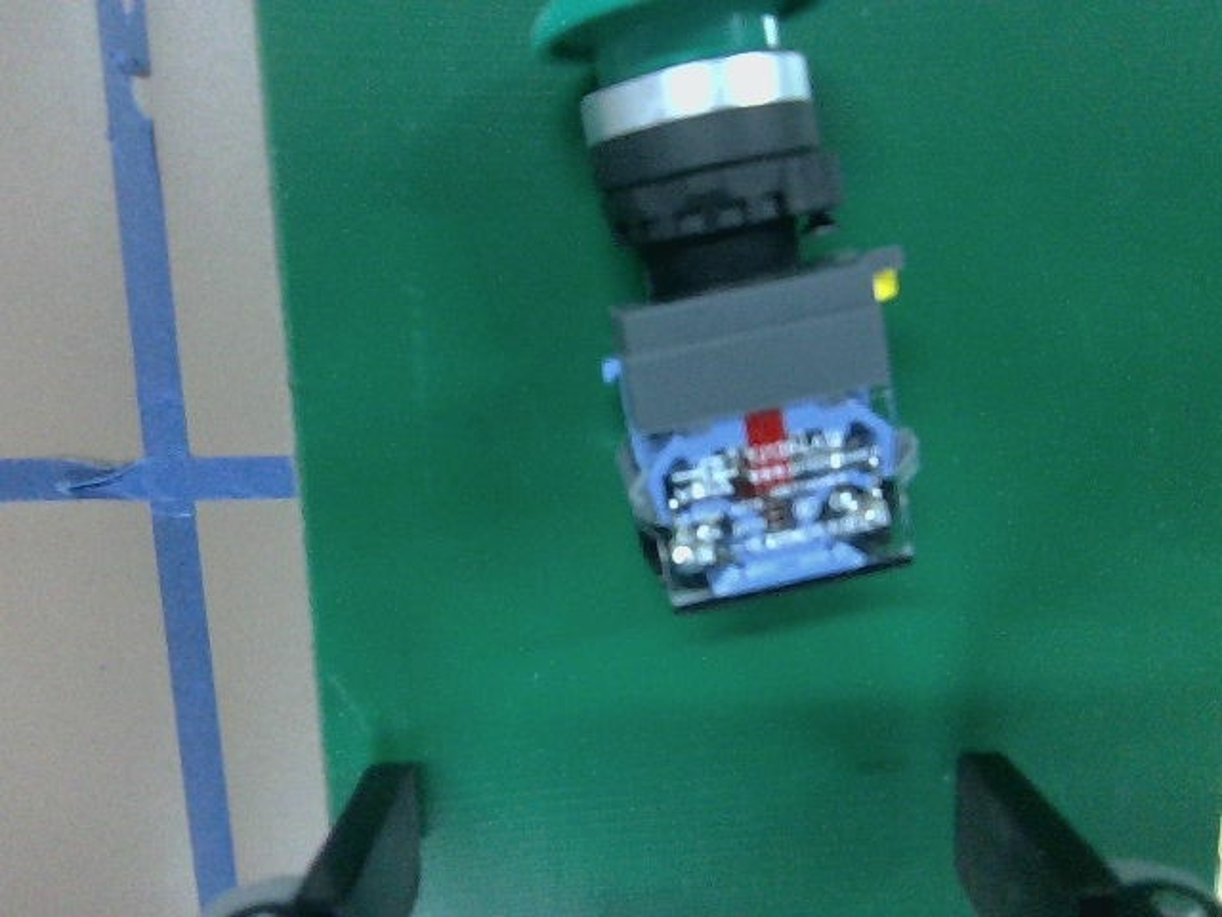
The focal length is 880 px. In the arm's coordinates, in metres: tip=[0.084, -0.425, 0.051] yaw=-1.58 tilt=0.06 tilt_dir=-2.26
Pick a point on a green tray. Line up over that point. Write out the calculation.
Green tray: at (631, 759)
Spot straight below the gripper: (681, 784)
Error right in the image ≈ -0.010 m
Error up in the image ≈ 0.011 m
Image right, in the arm's axes = (cos(yaw), sin(yaw)) = (cos(-1.58), sin(-1.58)) = (-0.009, -1.000)
Image up, in the arm's axes = (-sin(yaw), cos(yaw)) = (1.000, -0.009)
Move = error right × image right + error up × image up = -0.010 × (-0.009, -1.000) + 0.011 × (1.000, -0.009) = (0.011, 0.010) m
Goal = tip + move = (0.084, -0.425) + (0.011, 0.010) = (0.095, -0.415) m
Distance to move = √(0.011² + 0.010²) = 0.015 m
Already lined up (within 0.02 m)? 0.015 < 0.02, so yes
